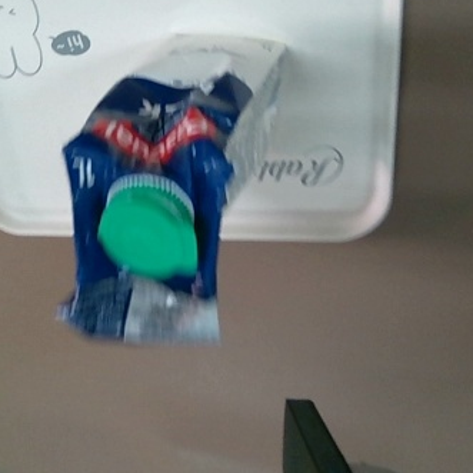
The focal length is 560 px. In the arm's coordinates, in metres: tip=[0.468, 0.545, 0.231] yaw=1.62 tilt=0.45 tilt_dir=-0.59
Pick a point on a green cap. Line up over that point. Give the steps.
Green cap: pixel (146, 232)
Where the gripper would land: (162, 330)
Offset right in the image ≈ -0.006 m
Offset up in the image ≈ 0.038 m
Image right, in the arm's axes = (cos(yaw), sin(yaw)) = (cos(1.62), sin(1.62)) = (-0.049, 0.999)
Image up, in the arm's axes = (-sin(yaw), cos(yaw)) = (-0.999, -0.049)
Move = offset right × image right + offset up × image up = -0.006 × (-0.049, 0.999) + 0.038 × (-0.999, -0.049) = (-0.038, -0.008) m
New position = tip + move = (0.468, 0.545) + (-0.038, -0.008) = (0.430, 0.537) m
Length of the move = √((-0.038)² + (-0.008)²) = 0.039 m
Lined up to begin with (within 0.02 m)? 0.039 ≥ 0.02, so no
